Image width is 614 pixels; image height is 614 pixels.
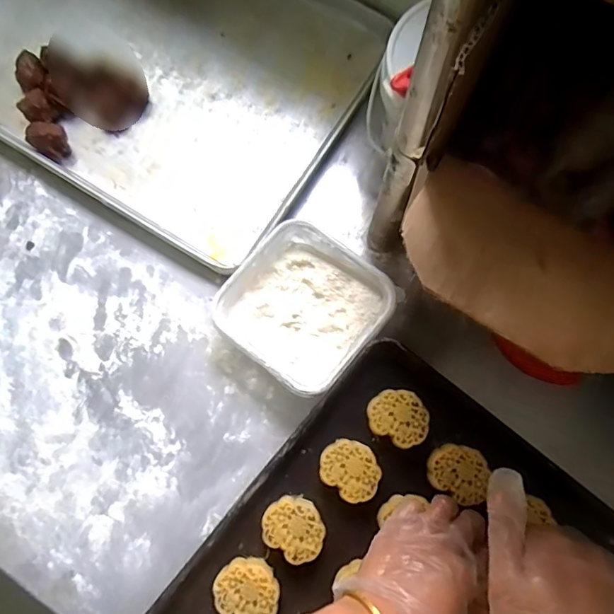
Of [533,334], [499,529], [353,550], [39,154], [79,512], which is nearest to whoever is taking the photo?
[533,334]

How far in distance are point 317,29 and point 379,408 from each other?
510 mm

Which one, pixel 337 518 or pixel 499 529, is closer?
pixel 499 529

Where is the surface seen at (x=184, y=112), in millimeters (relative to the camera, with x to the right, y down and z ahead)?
(-156, -249, 657)

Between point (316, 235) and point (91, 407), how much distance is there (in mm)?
320

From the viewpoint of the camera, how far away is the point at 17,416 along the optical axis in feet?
1.90

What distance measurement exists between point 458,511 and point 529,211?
0.29 meters

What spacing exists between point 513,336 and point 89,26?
2.211 feet

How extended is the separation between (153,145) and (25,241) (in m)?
0.20

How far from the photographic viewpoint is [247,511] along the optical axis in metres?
0.50

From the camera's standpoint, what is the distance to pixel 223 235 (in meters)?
0.63

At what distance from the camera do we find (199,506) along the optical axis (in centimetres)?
55.7

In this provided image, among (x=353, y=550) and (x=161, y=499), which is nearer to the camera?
(x=353, y=550)

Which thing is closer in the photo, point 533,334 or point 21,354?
point 533,334

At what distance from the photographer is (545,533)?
367mm

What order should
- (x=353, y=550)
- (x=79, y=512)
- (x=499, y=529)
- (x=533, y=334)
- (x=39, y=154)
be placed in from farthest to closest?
(x=39, y=154) → (x=79, y=512) → (x=353, y=550) → (x=499, y=529) → (x=533, y=334)

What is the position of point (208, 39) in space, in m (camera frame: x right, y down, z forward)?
(-0.134, -0.361, 0.695)

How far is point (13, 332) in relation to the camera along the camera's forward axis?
602 millimetres

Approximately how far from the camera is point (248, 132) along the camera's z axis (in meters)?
0.66

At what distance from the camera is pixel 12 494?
0.56 meters

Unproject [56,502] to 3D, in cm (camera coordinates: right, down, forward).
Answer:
(-27.2, 21.2, 55.7)

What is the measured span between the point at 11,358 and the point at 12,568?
22.5 centimetres

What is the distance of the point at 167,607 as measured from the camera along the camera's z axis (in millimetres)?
465
